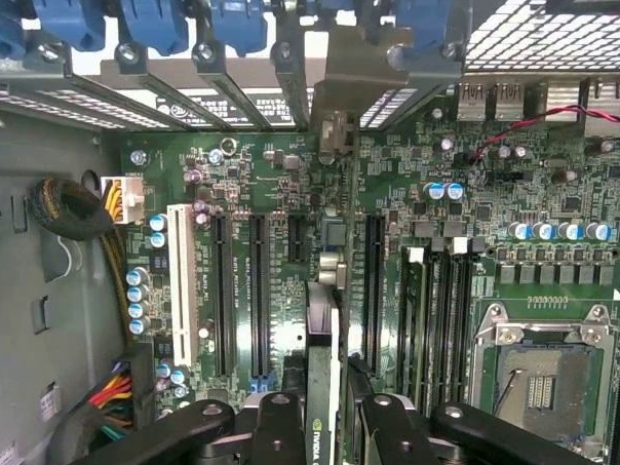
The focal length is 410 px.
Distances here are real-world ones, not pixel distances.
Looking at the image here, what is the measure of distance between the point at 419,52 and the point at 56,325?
17.9 cm

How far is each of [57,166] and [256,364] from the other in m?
0.139

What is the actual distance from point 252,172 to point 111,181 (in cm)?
6.9

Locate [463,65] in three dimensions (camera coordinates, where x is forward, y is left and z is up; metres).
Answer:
(0.104, -0.039, 0.043)

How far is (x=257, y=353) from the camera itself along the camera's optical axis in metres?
0.223

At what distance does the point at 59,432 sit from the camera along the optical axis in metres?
0.168

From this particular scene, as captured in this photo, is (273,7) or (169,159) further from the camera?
(169,159)

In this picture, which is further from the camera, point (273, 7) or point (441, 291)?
point (441, 291)

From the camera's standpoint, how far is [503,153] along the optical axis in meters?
0.204

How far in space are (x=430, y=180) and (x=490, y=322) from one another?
0.279ft

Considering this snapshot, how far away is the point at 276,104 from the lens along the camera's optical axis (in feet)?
0.509

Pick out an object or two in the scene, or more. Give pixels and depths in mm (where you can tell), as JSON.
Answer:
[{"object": "bare CPU socket", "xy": [542, 385], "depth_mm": 223}, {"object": "gpu", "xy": [321, 331]}]

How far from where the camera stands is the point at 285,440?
0.083 meters

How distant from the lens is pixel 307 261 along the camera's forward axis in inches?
8.64

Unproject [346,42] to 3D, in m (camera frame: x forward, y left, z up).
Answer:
(0.102, -0.009, 0.047)

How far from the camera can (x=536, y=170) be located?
0.212 meters

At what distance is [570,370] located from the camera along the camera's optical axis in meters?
0.222
